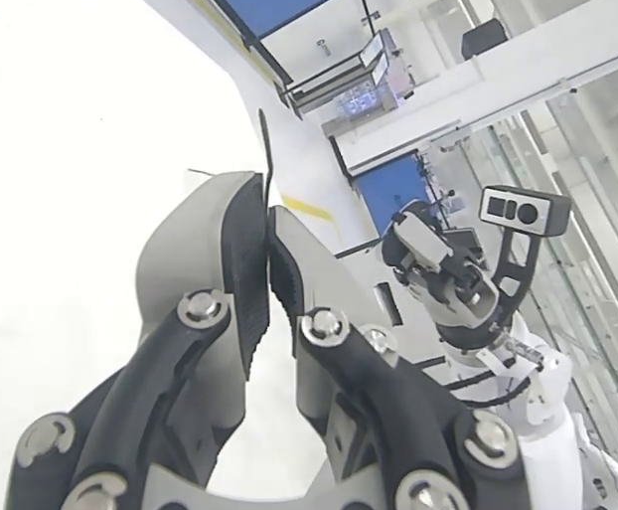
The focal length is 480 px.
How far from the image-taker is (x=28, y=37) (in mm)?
291

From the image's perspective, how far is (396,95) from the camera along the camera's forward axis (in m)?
4.089

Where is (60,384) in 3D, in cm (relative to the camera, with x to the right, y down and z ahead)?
(-13.3, 6.8, 23.3)

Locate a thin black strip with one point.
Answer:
(267,151)

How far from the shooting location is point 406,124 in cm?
410.7

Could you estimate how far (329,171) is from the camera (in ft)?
13.396

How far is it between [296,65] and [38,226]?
3.632 m

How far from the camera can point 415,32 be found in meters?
4.934

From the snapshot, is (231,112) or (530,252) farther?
(231,112)

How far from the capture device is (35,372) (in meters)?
0.222

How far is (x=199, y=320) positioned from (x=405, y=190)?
4.600 meters

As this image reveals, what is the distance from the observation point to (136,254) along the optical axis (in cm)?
33.4

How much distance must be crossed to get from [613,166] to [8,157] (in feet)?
19.370

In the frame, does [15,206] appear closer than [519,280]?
Yes

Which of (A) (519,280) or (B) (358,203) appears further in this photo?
(B) (358,203)

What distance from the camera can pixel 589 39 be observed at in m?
3.447

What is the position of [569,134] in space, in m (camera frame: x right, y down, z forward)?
(2.926, -1.392, 5.219)
